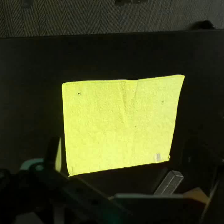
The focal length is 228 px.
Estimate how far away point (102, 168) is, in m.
0.768
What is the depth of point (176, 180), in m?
0.856
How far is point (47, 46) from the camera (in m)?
0.549
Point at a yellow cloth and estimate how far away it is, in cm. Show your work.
Pixel: (119, 124)
Edge pixels: (64, 129), (175, 122)
Size in the image = √((175 − 64)² + (129 − 122)²) = 111 px
Actual size ≈ 36.3 cm
Distance = focal length × actual size / size in the image = 228 × 36.3 / 111 = 74.6 cm
